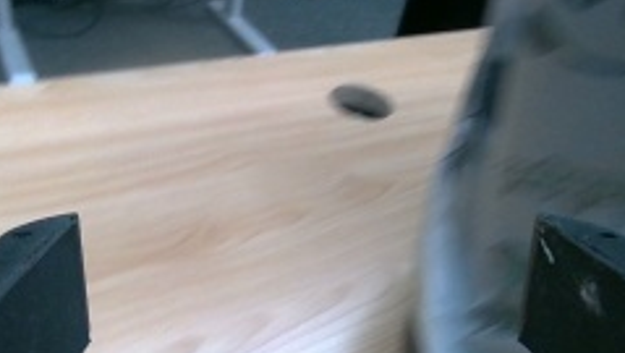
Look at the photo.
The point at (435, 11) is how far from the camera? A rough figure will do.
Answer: About 1.45 metres from the camera.
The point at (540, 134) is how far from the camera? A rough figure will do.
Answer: About 0.14 metres from the camera.
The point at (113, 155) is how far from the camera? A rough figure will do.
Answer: About 0.34 metres from the camera.
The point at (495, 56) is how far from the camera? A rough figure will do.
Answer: About 0.15 metres from the camera.
